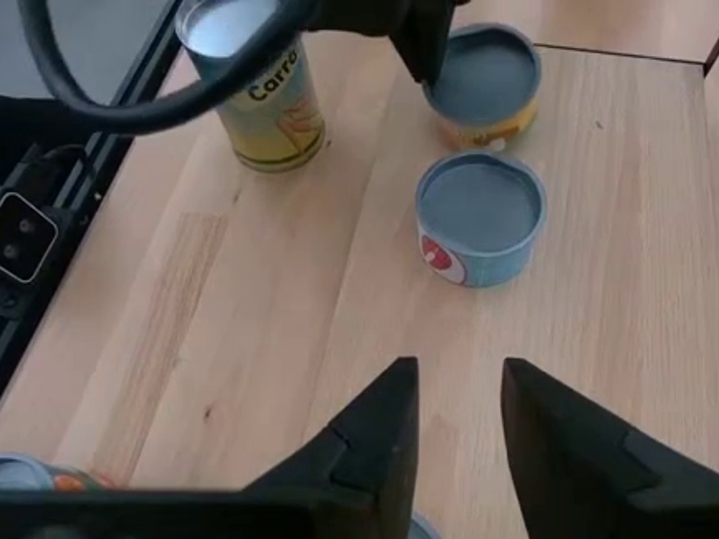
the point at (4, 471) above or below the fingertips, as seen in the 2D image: Below
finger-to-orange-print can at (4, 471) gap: 238 millimetres
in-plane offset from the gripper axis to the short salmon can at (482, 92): Right: 28 millimetres and up: 58 millimetres
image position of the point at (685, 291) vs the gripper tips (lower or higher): Higher
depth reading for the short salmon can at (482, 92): 300 millimetres
